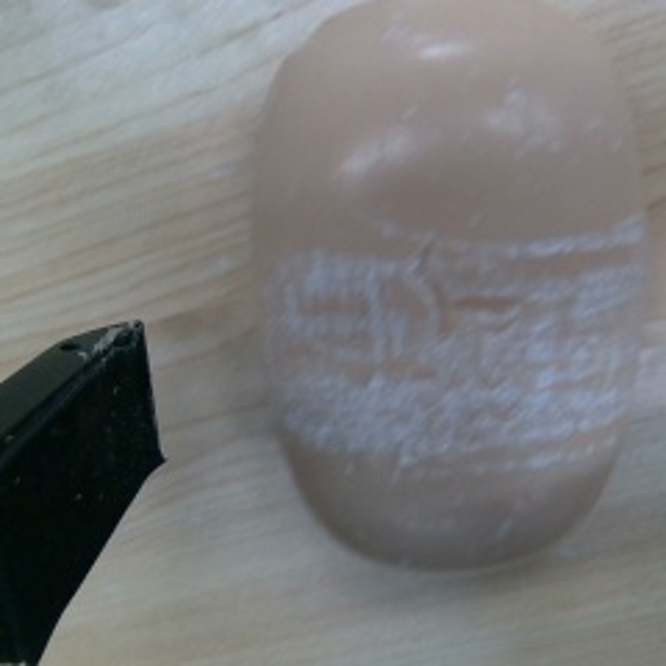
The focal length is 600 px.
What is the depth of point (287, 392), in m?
0.08
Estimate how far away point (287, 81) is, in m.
0.09
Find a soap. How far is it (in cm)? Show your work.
Pixel: (453, 278)
Edges: (259, 284), (645, 284)
Size in pixels = 645 - 259 = 386 px
Physical size ≈ 5.0 cm
Distance from the camera = focal length × physical size / size in pixels = 600 × 5.0 / 386 = 7.8 cm
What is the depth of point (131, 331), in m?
0.09
